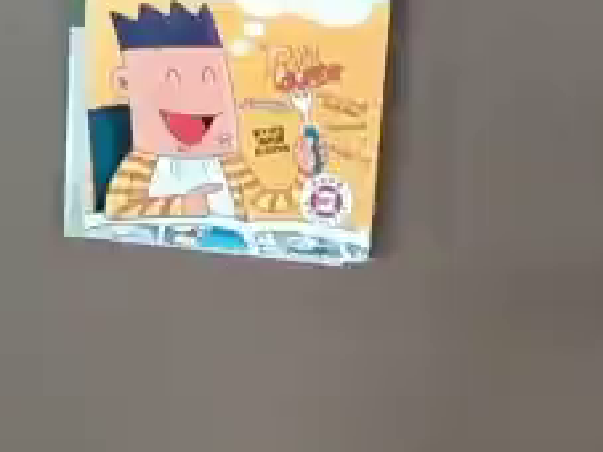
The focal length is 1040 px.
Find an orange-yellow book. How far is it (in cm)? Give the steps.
Pixel: (232, 43)
Edges: (69, 35), (389, 57)
Size in the image = √((389 − 69)² + (57 − 35)²) = 321 px
True size ≈ 18.7 cm
Depth = focal length × true size / size in the image = 1040 × 18.7 / 321 = 60.6 cm
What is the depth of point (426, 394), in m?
0.67
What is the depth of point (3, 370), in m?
0.67
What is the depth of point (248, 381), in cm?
66.9
